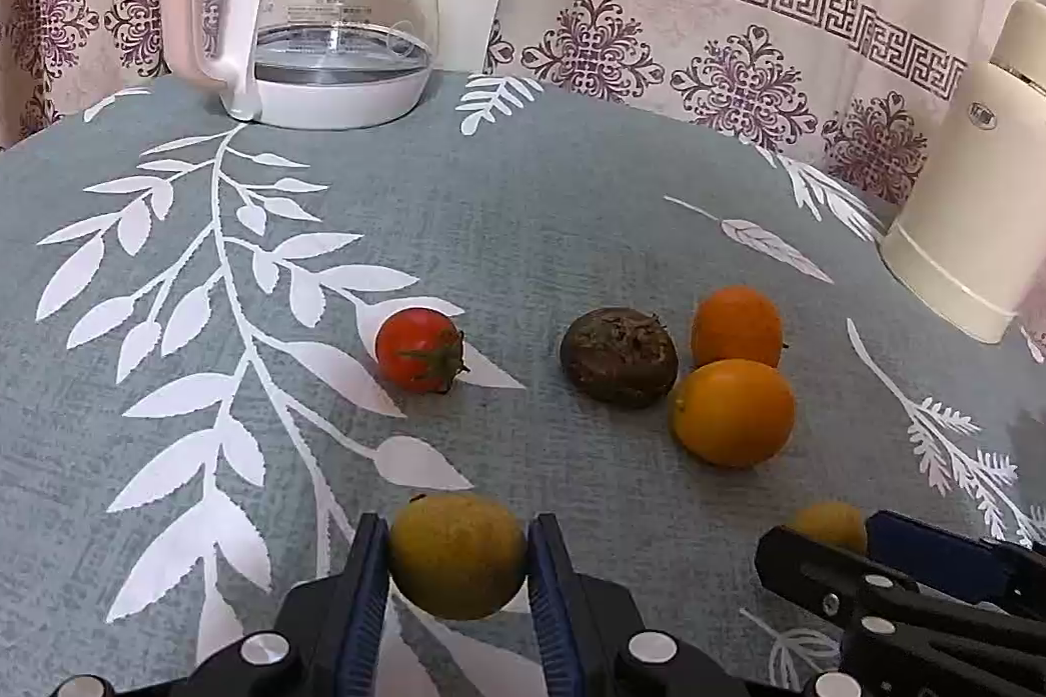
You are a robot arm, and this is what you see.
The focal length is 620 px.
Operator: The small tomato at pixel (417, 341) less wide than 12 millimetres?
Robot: no
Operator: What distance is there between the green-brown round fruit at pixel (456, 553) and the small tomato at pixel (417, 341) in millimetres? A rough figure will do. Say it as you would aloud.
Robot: ninety millimetres
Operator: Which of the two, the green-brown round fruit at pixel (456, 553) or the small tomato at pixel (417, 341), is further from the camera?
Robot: the small tomato
